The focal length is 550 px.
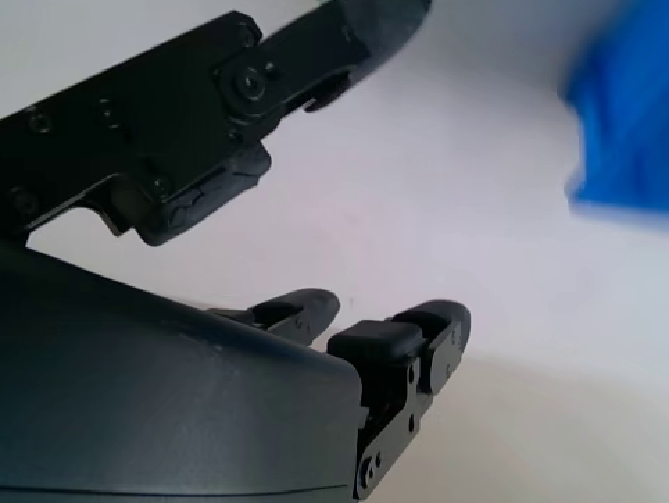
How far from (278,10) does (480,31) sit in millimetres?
105

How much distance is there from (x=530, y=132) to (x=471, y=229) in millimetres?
116

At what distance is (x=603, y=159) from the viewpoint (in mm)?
244

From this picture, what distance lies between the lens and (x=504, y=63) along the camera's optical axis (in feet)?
0.964

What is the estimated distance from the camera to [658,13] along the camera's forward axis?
0.212 meters

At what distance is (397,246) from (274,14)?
0.799ft

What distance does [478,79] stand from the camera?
0.306 meters

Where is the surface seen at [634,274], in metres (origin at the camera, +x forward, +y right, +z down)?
(0.464, 0.254, 0.019)

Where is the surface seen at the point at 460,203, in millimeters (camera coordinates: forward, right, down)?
(408, 93, -36)

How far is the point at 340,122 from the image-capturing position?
350mm

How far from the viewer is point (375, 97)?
327 mm

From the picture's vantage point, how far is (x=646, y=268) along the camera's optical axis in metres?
0.454

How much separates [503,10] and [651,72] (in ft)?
0.284

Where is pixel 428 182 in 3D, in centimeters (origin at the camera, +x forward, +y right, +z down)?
(39.2, 6.7, -5.0)

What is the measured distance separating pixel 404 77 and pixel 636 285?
1.011 ft

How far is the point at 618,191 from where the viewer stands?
0.898 feet

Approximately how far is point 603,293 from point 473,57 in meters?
0.302

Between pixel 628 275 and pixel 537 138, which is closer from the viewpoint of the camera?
pixel 537 138

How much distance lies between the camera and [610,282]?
481 millimetres
